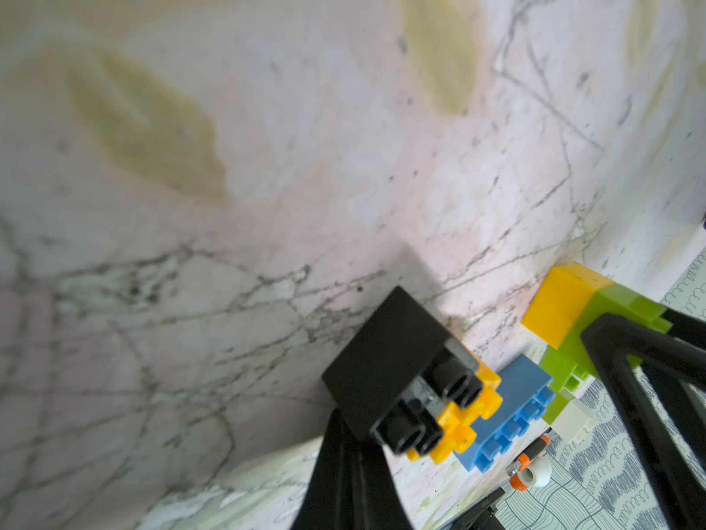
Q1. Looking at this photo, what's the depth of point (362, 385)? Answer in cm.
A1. About 7.3 cm

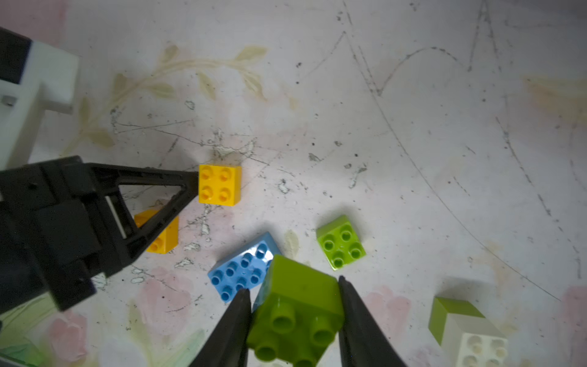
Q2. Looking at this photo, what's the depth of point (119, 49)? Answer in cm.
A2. About 18.8 cm

